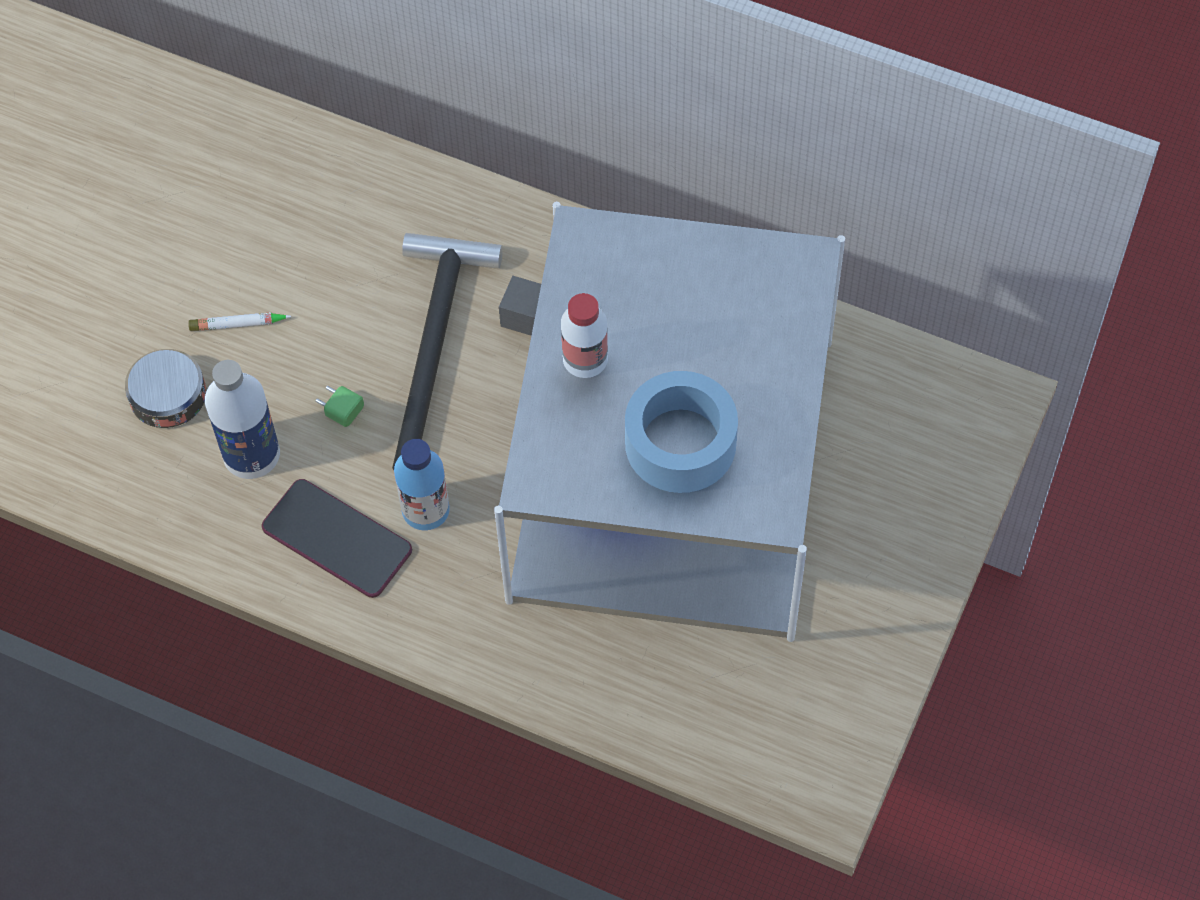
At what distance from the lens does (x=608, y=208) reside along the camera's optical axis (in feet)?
10.563

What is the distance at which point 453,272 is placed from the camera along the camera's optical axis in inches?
108.22

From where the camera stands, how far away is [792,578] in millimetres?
2574

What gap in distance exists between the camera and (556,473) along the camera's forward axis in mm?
2410

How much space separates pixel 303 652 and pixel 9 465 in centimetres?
95.0

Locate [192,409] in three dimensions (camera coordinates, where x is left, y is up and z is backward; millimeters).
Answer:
(444, 44, -2675)

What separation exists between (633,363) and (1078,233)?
64.7cm

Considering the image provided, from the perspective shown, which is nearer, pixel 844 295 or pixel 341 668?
pixel 844 295

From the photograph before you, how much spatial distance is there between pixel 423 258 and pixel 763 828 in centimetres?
76.5

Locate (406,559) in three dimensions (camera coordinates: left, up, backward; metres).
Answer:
(0.205, -0.116, -2.604)

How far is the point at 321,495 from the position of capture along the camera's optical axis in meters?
2.636

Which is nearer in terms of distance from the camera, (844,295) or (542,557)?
(542,557)

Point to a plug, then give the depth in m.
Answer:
[342,405], 2.670 m

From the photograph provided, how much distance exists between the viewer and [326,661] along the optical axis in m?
3.545

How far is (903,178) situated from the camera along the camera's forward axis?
287.9 centimetres

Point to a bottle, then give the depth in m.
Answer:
[584,337], 2.396 m

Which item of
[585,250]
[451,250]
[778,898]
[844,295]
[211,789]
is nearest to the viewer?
[211,789]

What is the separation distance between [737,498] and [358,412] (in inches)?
19.77

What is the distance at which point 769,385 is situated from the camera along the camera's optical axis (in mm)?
2453
